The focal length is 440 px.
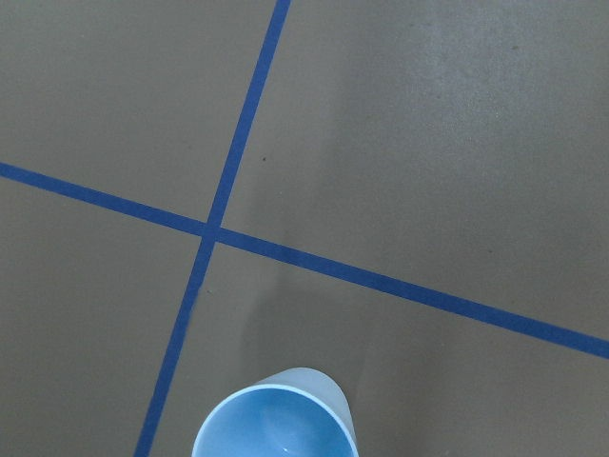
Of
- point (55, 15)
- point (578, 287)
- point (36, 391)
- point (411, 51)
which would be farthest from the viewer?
point (55, 15)

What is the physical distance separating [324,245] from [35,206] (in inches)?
8.43

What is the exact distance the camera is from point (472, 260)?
0.883ft

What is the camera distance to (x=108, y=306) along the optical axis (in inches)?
11.99

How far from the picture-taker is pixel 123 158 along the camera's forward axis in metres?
0.31

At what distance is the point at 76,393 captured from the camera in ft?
0.99

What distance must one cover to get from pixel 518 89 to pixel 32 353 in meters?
0.37

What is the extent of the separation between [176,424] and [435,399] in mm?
168

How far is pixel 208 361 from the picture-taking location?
0.29 m

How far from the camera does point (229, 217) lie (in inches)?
11.66

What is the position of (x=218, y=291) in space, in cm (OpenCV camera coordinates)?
(-5.8, 4.3, 29.3)

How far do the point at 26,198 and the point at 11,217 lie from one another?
0.02 m

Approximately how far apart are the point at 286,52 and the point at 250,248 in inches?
5.35

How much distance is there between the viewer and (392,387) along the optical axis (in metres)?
0.27

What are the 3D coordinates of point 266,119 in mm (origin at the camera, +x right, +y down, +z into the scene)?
(-26, -73, 298)

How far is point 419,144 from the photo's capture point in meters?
0.28

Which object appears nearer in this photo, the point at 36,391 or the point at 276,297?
the point at 276,297

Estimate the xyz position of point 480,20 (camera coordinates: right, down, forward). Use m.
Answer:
(0.112, -0.132, 0.281)

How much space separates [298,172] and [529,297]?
0.531ft

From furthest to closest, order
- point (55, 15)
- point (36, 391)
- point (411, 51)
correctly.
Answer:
point (55, 15) → point (36, 391) → point (411, 51)

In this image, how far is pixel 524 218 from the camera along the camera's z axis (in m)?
0.27

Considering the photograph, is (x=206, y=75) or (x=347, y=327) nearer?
(x=347, y=327)
